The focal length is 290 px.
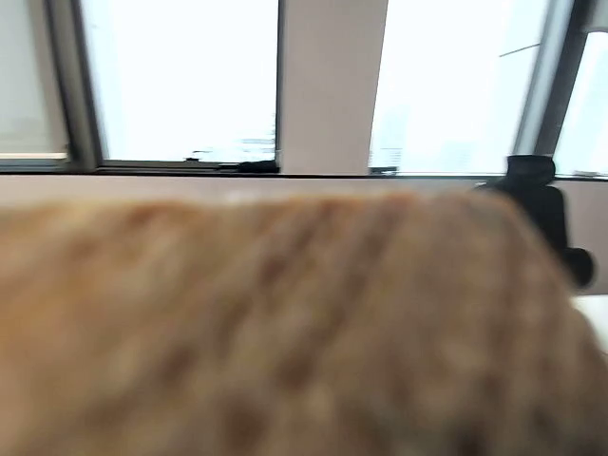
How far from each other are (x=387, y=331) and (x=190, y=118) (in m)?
1.72

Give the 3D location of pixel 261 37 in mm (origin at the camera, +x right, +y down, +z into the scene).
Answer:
(-161, -1010, 1413)

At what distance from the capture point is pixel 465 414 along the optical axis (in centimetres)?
6.0

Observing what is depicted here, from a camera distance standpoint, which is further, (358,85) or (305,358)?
(358,85)

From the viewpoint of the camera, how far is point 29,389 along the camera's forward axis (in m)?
0.05

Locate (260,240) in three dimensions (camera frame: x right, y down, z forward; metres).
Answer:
(-0.009, -0.001, 0.076)

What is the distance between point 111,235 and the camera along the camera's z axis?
7.6cm

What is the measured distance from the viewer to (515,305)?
0.06 m

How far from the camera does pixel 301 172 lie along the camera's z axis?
1.52 metres

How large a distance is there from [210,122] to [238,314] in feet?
5.51

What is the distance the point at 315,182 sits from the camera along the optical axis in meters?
1.53

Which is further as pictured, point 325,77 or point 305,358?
point 325,77

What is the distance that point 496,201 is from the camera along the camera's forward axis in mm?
69

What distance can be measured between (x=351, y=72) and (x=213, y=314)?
5.226 feet

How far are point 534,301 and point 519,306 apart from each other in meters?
0.01

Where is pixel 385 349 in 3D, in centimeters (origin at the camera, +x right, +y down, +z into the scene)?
(1.9, 2.2, 6.2)

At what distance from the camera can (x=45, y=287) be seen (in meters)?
0.07

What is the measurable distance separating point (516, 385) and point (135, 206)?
0.10 meters

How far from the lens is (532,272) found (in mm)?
60

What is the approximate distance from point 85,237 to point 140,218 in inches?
0.61
